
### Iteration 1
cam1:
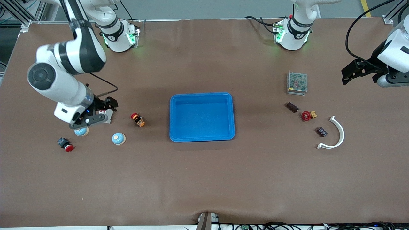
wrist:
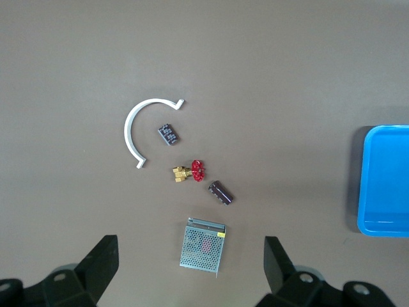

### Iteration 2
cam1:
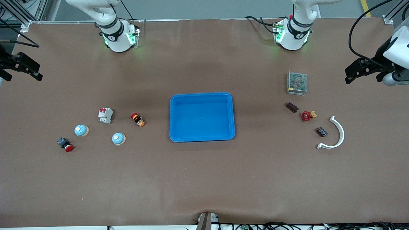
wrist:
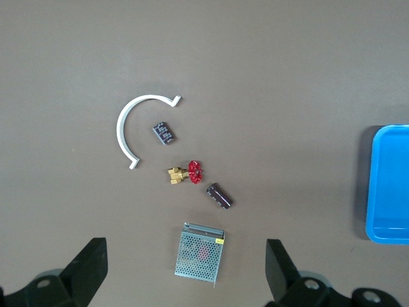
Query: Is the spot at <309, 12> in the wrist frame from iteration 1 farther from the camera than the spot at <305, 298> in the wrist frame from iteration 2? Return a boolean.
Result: True
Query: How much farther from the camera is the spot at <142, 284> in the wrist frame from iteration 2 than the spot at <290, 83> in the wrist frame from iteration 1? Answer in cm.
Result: 10.2 cm
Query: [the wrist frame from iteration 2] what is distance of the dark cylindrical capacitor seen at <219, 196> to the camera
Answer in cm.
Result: 61.6 cm
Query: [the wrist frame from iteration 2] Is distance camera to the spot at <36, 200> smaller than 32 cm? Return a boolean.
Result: False
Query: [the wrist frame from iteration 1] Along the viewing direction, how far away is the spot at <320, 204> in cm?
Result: 61.5 cm
